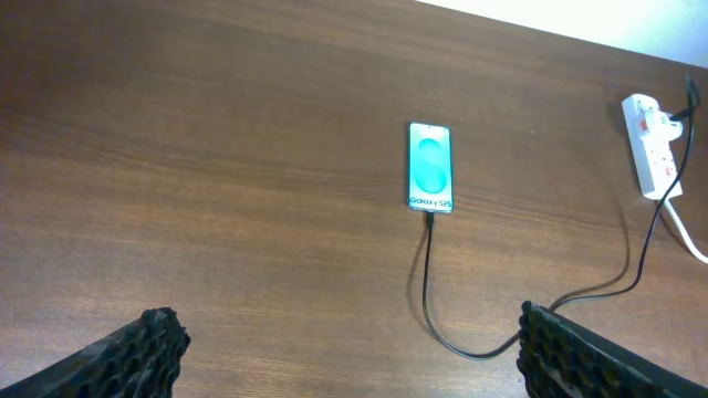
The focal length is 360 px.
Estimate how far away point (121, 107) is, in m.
0.50
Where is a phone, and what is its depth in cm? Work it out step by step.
Location: (428, 137)
Edges: (409, 166), (451, 166)
Size in the image = 451 - 409 = 42 px
Actual size ≈ 6.9 cm
Depth = focal length · actual size / size in the image = 360 · 6.9 / 42 = 59.1 cm
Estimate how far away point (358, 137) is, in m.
0.56
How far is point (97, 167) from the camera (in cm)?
46.4
